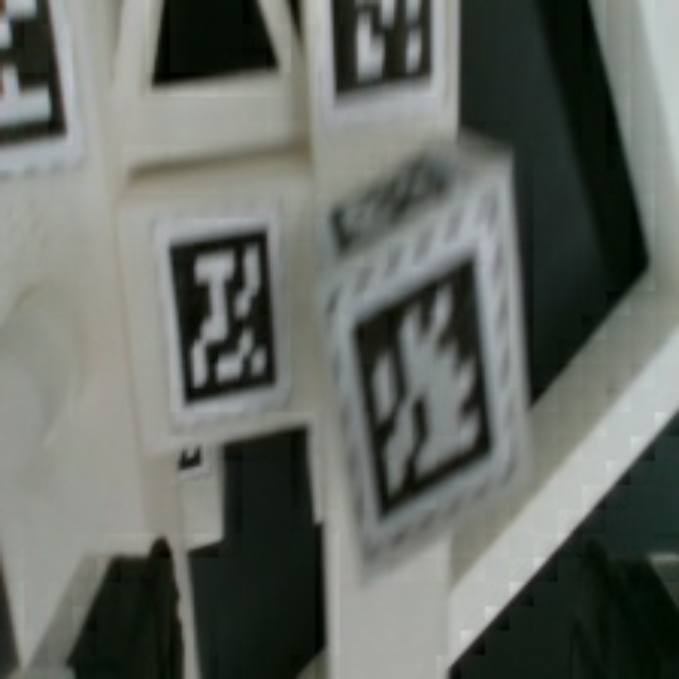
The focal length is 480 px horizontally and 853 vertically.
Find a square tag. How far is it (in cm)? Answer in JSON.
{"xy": [219, 280], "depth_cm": 10.6}
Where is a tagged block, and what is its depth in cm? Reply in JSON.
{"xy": [419, 301], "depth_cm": 7.9}
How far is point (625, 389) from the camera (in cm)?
20.1
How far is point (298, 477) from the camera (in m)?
0.223
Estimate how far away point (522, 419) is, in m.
0.084
